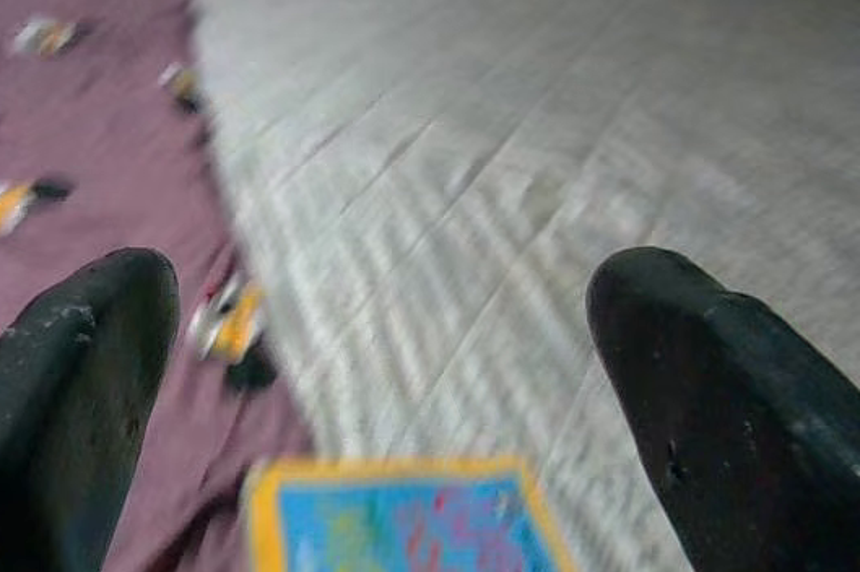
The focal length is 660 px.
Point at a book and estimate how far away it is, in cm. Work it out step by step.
Pixel: (413, 545)
Edges: (251, 544), (564, 544)
Apparent size = 564 - 251 = 313 px
Physical size ~ 18.3 cm
Depth = focal length * physical size / apparent size = 660 * 18.3 / 313 = 38.6 cm
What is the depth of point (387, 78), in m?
0.91
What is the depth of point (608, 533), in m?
0.40
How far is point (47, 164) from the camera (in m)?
0.74
